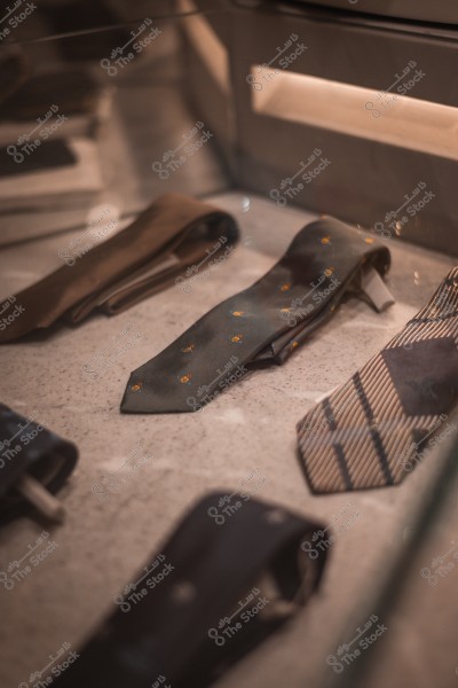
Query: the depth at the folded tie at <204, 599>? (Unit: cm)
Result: 78.1
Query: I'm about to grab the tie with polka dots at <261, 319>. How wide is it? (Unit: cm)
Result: 7.9
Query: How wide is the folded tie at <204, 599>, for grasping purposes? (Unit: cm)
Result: 9.2
